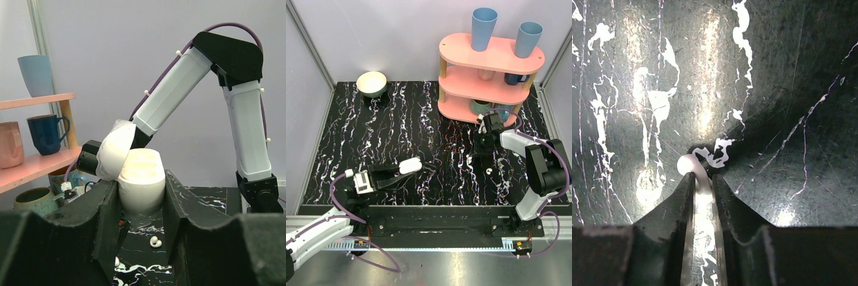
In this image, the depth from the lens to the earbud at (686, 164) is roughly 16 cm.
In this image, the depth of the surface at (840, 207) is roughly 14 cm.
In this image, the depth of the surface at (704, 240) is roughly 19 cm.
